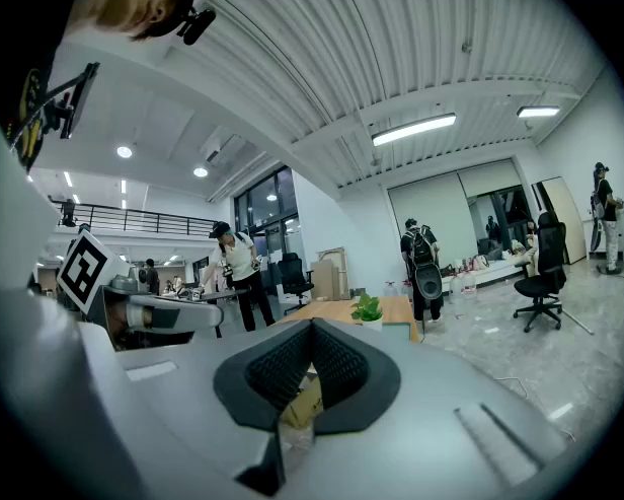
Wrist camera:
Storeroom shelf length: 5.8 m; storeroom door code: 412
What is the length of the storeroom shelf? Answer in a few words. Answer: 5.8 m
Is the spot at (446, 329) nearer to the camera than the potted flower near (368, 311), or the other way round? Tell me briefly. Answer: It's the potted flower near (368, 311).
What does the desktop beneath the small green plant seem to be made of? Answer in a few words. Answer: Light brown wood
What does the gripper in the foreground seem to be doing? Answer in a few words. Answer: Holding a yellowish object
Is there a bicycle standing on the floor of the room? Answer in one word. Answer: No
